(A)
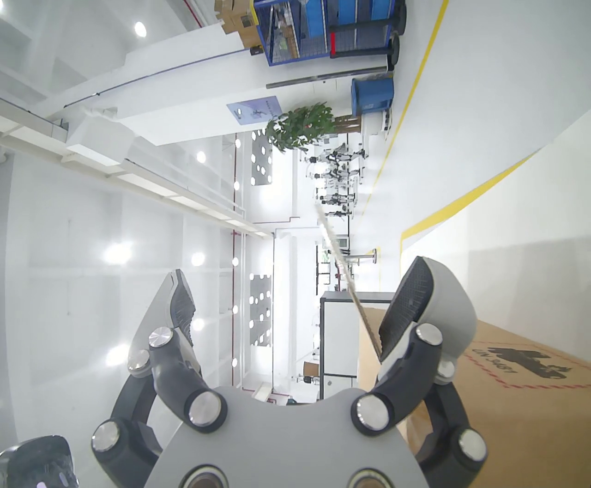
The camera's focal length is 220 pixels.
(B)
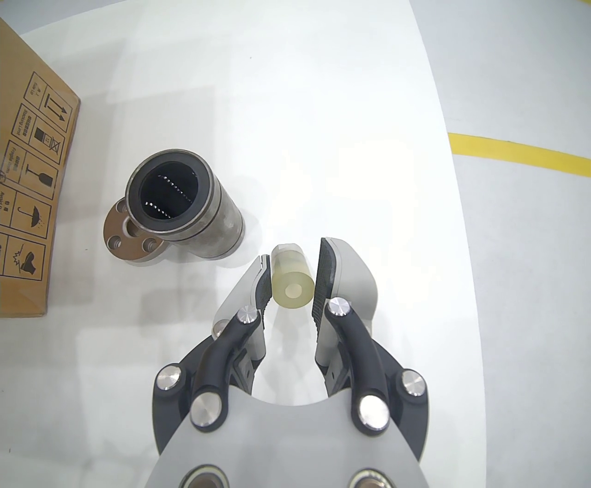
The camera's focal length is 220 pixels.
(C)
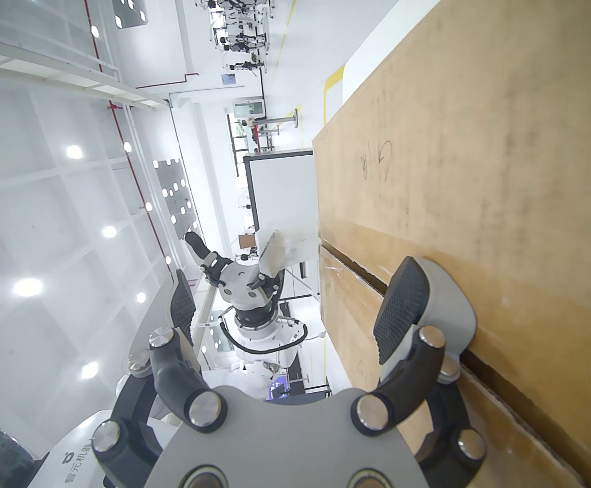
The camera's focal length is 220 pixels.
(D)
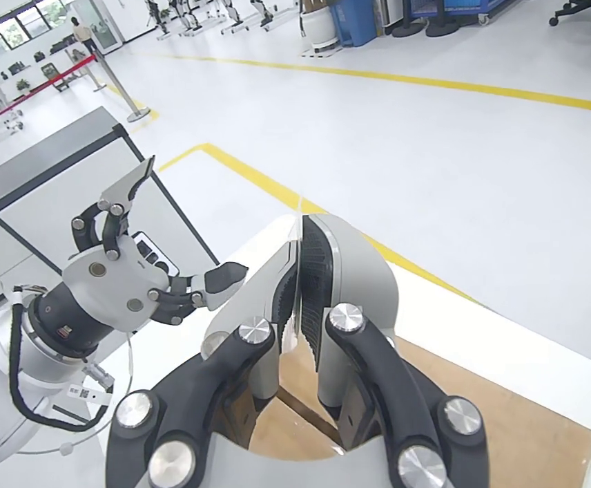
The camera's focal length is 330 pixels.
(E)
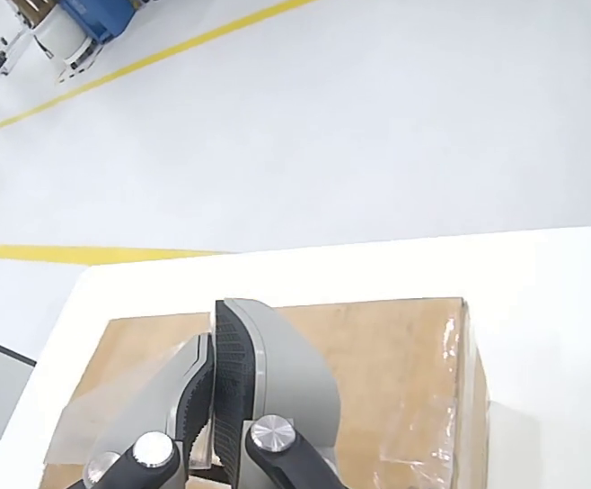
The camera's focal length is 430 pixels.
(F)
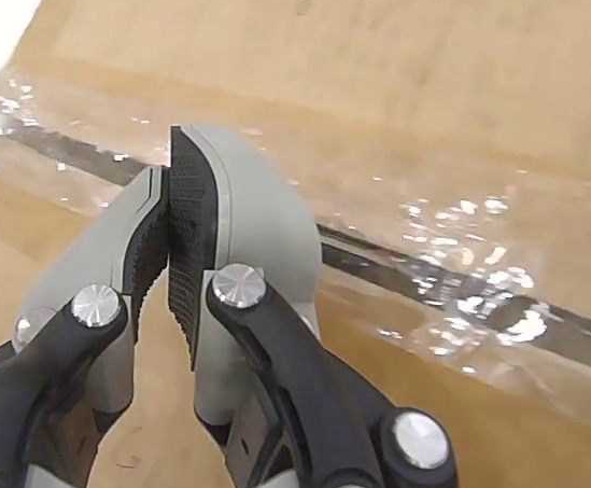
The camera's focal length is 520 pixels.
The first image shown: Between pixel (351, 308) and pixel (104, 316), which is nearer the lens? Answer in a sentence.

Pixel (351, 308) is closer.

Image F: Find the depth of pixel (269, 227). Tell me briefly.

0.3 feet, roughly.

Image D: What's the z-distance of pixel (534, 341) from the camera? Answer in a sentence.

The depth is 1.5 feet.

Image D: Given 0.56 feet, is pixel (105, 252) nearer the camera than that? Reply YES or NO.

NO

